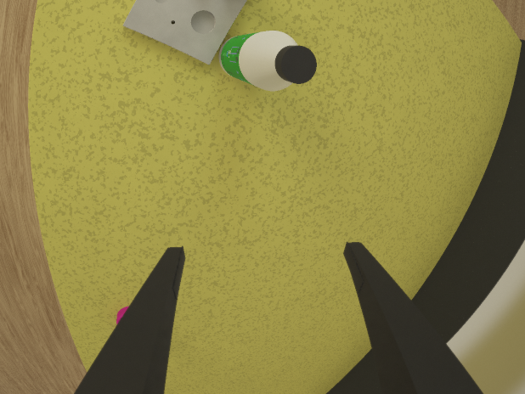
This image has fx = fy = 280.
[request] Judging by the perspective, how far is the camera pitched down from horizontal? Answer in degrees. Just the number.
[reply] 54
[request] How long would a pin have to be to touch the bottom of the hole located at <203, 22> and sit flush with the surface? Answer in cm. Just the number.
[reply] 0.9
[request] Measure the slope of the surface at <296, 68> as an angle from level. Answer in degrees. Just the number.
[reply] 0
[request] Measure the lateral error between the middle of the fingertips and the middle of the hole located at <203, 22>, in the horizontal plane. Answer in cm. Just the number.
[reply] 12.0
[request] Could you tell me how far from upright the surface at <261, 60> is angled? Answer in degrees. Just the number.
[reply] 25
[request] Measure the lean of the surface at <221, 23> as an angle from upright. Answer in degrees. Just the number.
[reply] 90
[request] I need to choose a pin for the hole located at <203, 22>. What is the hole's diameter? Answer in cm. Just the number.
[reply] 3.1
